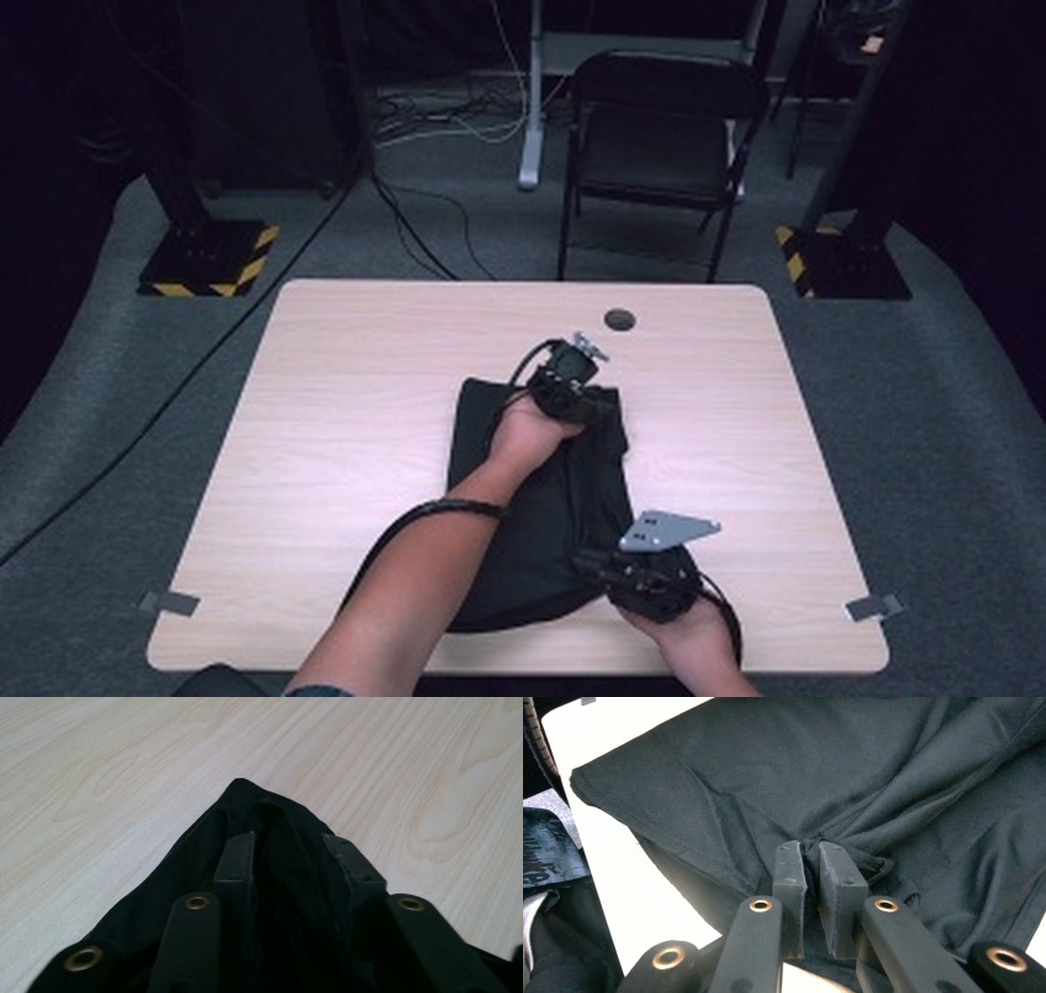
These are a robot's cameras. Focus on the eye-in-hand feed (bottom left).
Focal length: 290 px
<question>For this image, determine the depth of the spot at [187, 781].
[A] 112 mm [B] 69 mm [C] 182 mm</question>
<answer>C</answer>
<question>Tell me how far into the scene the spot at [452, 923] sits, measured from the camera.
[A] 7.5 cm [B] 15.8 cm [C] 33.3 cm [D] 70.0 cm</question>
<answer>B</answer>
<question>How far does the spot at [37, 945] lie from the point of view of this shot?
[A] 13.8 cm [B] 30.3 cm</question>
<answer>A</answer>
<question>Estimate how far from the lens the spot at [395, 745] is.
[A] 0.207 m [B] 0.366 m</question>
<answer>A</answer>
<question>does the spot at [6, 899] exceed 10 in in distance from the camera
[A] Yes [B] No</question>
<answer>B</answer>
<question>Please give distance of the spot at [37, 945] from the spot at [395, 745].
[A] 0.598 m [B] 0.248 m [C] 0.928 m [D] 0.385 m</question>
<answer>B</answer>
